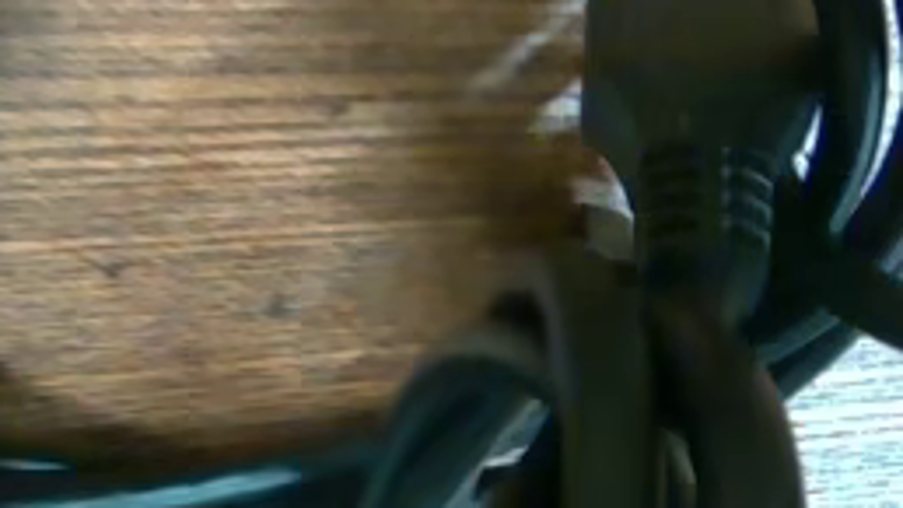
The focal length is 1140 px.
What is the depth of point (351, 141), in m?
0.125
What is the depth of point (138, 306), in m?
0.123
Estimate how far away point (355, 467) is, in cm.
12.8
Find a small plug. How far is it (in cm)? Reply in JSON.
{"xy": [701, 71], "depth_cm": 10.3}
